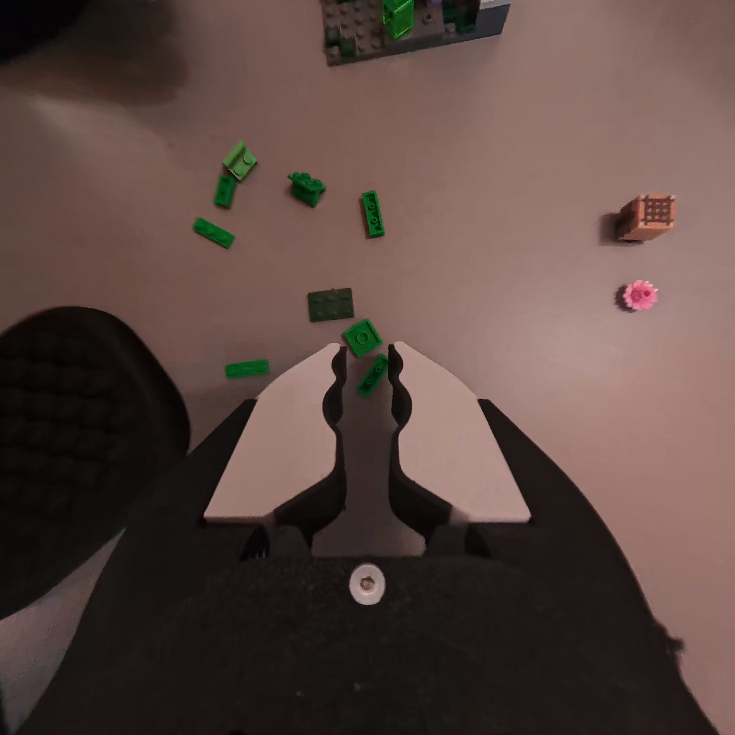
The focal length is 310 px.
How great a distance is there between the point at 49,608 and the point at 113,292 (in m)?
0.189

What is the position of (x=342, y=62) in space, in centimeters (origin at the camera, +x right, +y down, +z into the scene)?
(-1.4, -17.5, 17.6)

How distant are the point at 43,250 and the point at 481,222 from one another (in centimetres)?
26.3

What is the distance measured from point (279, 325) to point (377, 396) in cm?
6.9

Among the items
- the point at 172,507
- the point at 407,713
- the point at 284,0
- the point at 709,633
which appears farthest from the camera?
the point at 284,0

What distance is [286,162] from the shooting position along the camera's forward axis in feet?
0.588

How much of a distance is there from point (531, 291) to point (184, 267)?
198 millimetres

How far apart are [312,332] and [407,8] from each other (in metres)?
0.172

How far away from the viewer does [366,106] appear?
17.6cm

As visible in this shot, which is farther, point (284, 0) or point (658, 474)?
point (284, 0)

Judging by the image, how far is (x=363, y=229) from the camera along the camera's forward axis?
174mm

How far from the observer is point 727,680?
15.1 cm

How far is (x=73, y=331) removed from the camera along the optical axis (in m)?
0.168

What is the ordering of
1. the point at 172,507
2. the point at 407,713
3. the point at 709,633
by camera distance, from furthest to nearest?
the point at 709,633 > the point at 172,507 > the point at 407,713

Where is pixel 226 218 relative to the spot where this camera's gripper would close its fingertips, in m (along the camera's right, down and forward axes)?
(-0.083, -0.079, 0.037)

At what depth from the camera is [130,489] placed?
0.161 meters

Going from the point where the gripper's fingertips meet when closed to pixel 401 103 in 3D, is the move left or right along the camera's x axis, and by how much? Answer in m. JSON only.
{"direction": "right", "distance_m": 0.019}

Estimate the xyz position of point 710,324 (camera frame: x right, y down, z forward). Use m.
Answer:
(0.174, -0.022, 0.156)

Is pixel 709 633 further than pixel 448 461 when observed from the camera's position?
Yes

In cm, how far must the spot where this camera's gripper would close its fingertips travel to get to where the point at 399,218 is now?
8.1

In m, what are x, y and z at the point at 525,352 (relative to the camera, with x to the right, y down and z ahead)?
(0.084, -0.008, 0.164)

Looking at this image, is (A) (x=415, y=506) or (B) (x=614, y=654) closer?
(B) (x=614, y=654)

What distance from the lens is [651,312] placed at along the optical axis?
159 mm

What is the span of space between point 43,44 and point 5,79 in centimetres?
3.3

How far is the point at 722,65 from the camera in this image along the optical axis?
0.159 meters

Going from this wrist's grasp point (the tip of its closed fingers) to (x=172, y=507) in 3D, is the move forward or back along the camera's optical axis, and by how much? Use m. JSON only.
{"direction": "back", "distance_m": 0.079}

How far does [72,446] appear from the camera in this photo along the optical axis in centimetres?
16.3
